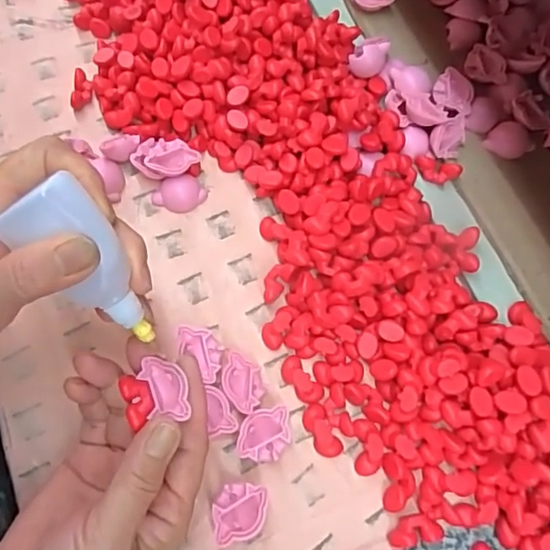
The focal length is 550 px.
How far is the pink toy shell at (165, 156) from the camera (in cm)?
38.6
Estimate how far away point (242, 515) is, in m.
0.305
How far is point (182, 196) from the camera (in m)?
0.380
